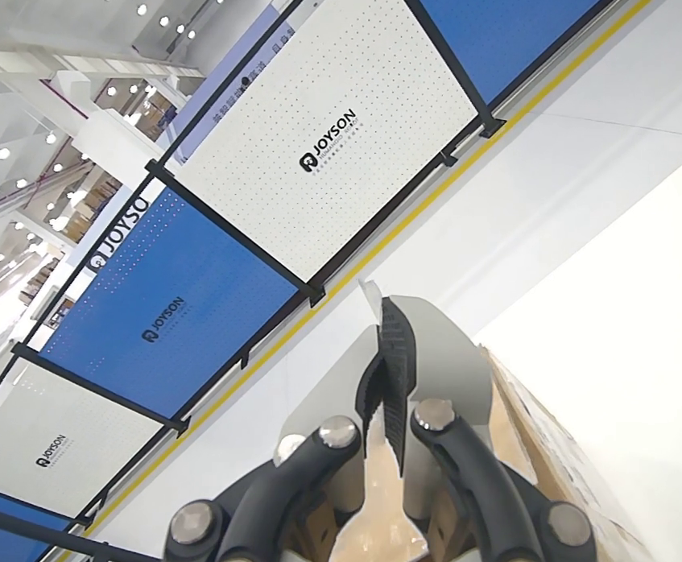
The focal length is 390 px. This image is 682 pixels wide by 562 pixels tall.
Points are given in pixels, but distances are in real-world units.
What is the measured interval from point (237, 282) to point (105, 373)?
1.055 m

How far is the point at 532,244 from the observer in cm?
142.4

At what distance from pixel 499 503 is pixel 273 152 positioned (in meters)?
2.200

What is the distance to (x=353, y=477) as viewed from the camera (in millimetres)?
80

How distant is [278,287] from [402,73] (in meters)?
1.414

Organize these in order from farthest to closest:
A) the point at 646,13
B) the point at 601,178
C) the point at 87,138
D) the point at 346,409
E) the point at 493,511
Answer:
the point at 87,138 → the point at 646,13 → the point at 601,178 → the point at 346,409 → the point at 493,511

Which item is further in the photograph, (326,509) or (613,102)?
(613,102)

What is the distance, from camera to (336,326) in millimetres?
2220

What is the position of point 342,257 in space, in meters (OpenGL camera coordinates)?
(0.000, 0.129, -2.475)

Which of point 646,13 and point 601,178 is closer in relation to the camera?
point 601,178

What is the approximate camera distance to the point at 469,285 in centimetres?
156.3

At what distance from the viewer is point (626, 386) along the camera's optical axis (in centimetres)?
30.8

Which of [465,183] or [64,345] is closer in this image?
[465,183]

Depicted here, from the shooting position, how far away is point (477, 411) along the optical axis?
86 mm

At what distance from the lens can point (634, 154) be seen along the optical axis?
130.7cm

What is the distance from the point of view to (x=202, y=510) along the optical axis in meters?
0.072

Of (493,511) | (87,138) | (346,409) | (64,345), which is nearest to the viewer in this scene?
(493,511)

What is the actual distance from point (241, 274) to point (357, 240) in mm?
720

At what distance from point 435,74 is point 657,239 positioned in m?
1.981

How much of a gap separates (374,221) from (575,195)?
3.909 feet

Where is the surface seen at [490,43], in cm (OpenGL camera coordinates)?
(77.9, 126.1, -200.3)

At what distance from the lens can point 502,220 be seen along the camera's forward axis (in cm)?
165.2

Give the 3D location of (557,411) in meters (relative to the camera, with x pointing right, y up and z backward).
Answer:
(0.204, -0.127, -0.343)
